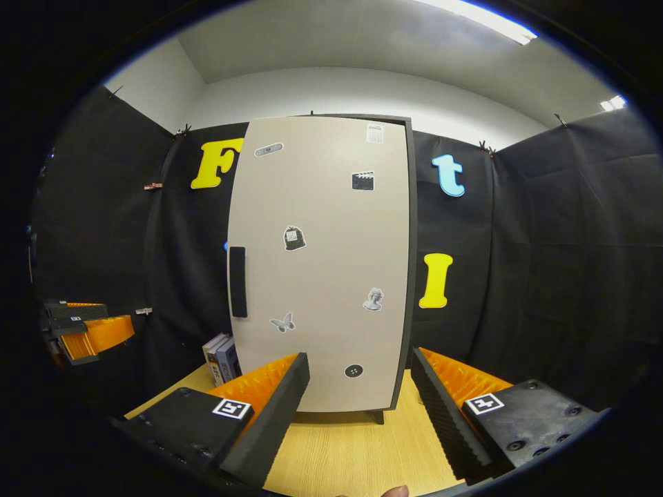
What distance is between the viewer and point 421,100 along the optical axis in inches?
38.95

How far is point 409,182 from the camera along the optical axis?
360mm

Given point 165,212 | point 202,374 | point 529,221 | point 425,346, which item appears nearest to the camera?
point 202,374

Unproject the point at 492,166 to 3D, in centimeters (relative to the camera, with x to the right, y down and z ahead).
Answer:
(86.8, -53.2, 91.7)

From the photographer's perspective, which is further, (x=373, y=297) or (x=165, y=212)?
(x=165, y=212)

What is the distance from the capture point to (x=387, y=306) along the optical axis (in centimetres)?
36.2

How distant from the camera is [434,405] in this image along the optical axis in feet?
0.26

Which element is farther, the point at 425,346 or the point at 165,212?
the point at 425,346

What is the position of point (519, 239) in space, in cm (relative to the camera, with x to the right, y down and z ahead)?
(83.7, -5.5, 74.2)

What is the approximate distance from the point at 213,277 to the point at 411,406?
3.047ft

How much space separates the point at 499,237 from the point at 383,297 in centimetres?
90.3

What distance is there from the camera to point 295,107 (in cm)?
99.7

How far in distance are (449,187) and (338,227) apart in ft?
2.76

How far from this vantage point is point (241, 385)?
0.306ft

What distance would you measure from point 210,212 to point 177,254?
0.858ft

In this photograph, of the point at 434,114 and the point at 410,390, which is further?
the point at 434,114

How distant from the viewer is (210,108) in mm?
855

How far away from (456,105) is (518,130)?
1.770 ft

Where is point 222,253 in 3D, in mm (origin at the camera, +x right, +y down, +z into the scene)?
(-457, 22, 857)

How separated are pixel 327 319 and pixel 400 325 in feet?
0.43

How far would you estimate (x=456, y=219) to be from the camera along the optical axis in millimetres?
924

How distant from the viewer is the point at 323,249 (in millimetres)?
359

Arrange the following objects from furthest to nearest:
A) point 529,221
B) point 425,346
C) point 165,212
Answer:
point 425,346 > point 165,212 > point 529,221
